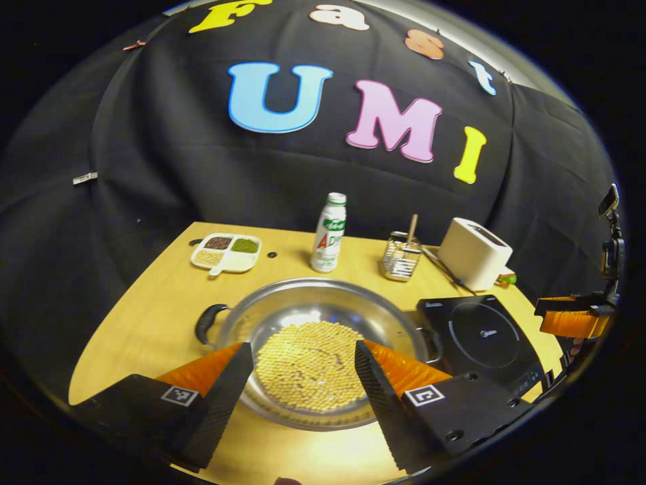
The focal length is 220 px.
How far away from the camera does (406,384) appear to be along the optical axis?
0.076 meters

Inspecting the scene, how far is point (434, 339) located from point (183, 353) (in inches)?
15.52

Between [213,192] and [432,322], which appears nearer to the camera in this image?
[432,322]

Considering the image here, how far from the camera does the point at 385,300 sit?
338mm

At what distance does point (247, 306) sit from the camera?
0.281 metres

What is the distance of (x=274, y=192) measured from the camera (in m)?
0.693

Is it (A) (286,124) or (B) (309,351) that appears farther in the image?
(A) (286,124)

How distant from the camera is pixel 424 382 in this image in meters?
0.074

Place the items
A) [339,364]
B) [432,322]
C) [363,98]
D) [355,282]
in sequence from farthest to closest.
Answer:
1. [363,98]
2. [355,282]
3. [432,322]
4. [339,364]

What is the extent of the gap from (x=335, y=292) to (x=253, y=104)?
2.101ft

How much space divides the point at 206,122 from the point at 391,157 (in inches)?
25.19

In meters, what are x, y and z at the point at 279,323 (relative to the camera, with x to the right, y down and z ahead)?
(-0.070, 0.152, 0.327)

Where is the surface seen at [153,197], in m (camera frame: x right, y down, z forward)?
(-0.582, -0.185, 0.560)

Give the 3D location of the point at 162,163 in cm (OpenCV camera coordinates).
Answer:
(-51.7, -30.2, 51.7)

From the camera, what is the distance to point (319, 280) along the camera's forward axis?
359 mm

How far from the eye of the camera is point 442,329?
0.302m

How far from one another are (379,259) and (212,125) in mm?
688

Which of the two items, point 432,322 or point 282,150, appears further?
point 282,150

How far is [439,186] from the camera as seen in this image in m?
0.793

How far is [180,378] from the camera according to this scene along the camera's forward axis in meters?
0.069

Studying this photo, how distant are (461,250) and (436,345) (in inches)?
15.27

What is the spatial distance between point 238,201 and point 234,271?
342 mm

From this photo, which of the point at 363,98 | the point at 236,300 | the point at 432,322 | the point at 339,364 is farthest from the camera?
the point at 363,98
